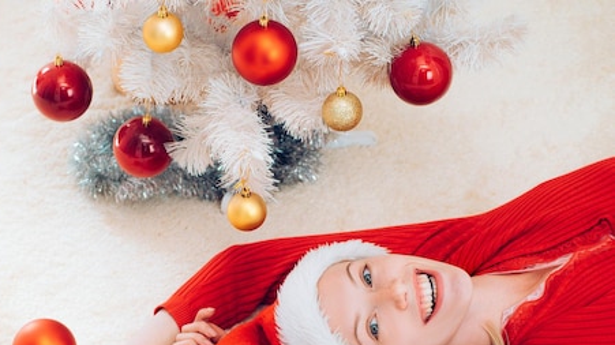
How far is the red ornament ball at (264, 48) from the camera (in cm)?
136.6
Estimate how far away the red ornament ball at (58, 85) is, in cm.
154.0
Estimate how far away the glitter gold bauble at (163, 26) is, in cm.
138.3
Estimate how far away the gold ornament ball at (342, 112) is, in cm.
146.0
